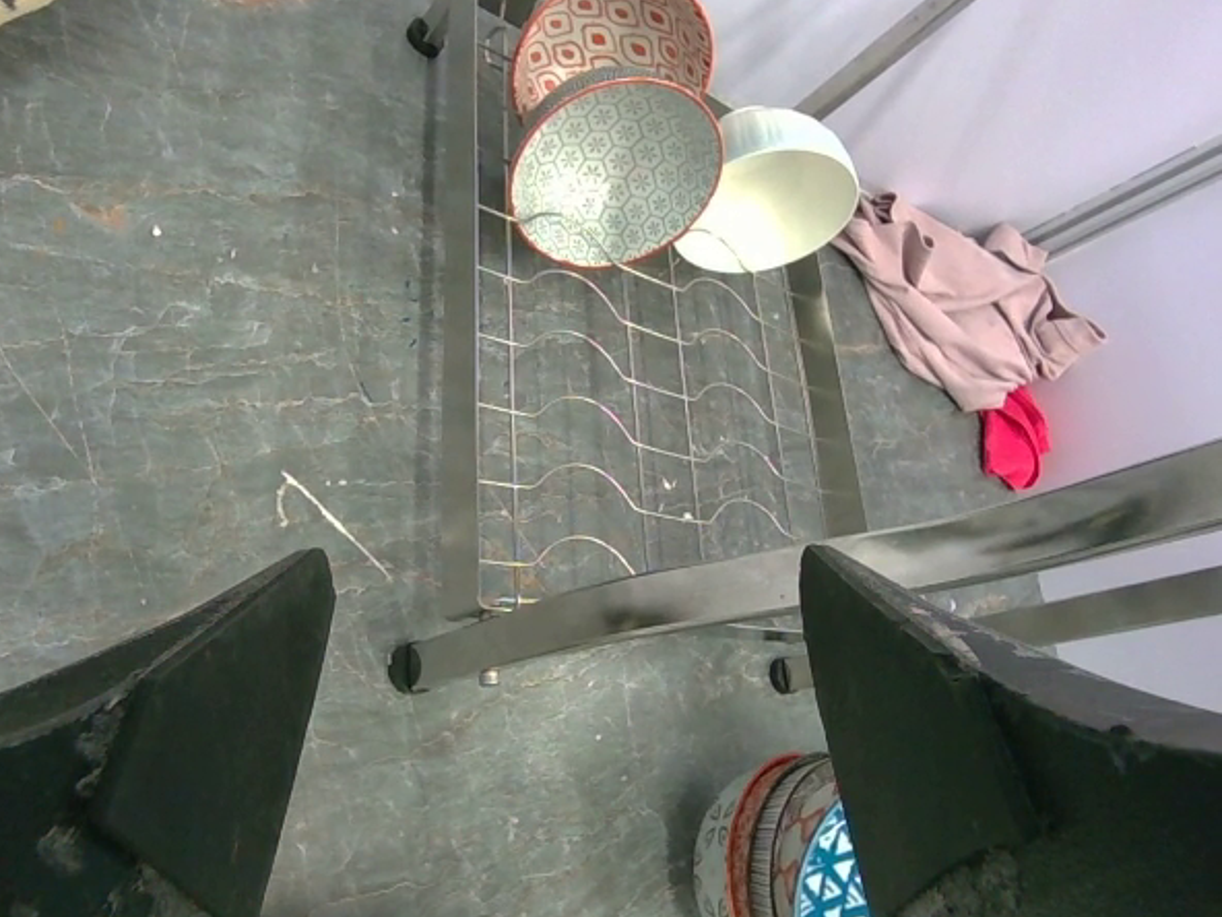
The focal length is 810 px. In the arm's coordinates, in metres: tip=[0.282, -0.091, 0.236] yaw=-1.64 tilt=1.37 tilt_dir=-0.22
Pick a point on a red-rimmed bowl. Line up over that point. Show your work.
Red-rimmed bowl: pixel (618, 15)
Where the gripper would land: (215, 708)
Gap right in the picture ≈ 0.122 m
Gap up in the picture ≈ 0.375 m
Picture right, in the arm's axes = (cos(yaw), sin(yaw)) = (cos(-1.64), sin(-1.64)) = (-0.069, -0.998)
Picture up, in the arm's axes = (-sin(yaw), cos(yaw)) = (0.998, -0.069)
Move = gap right × picture right + gap up × picture up = 0.122 × (-0.069, -0.998) + 0.375 × (0.998, -0.069) = (0.366, -0.148) m
Goal = tip + move = (0.282, -0.091) + (0.366, -0.148) = (0.648, -0.239) m
Distance to move = √(0.366² + (-0.148)²) = 0.395 m
Lined up to begin with (within 0.02 m)? 0.395 ≥ 0.02, so no
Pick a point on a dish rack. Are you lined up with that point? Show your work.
Dish rack: pixel (647, 414)
Where the gripper would land: (215, 708)
Gap right in the picture ≈ 0.232 m
Gap up in the picture ≈ 0.201 m
Picture right, in the arm's axes = (cos(yaw), sin(yaw)) = (cos(-1.64), sin(-1.64)) = (-0.069, -0.998)
Picture up, in the arm's axes = (-sin(yaw), cos(yaw)) = (0.998, -0.069)
Move = gap right × picture right + gap up × picture up = 0.232 × (-0.069, -0.998) + 0.201 × (0.998, -0.069) = (0.185, -0.245) m
Goal = tip + move = (0.282, -0.091) + (0.185, -0.245) = (0.467, -0.336) m
Distance to move = √(0.185² + (-0.245)²) = 0.307 m
Lined up (within 0.02 m)? 0.307 ≥ 0.02, so no
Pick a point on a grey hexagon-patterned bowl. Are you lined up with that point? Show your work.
Grey hexagon-patterned bowl: pixel (618, 160)
Where the gripper would land: (215, 708)
Gap right in the picture ≈ 0.149 m
Gap up in the picture ≈ 0.309 m
Picture right, in the arm's axes = (cos(yaw), sin(yaw)) = (cos(-1.64), sin(-1.64)) = (-0.069, -0.998)
Picture up, in the arm's axes = (-sin(yaw), cos(yaw)) = (0.998, -0.069)
Move = gap right × picture right + gap up × picture up = 0.149 × (-0.069, -0.998) + 0.309 × (0.998, -0.069) = (0.298, -0.170) m
Goal = tip + move = (0.282, -0.091) + (0.298, -0.170) = (0.580, -0.261) m
Distance to move = √(0.298² + (-0.170)²) = 0.343 m
Lined up (within 0.02 m)? 0.343 ≥ 0.02, so no
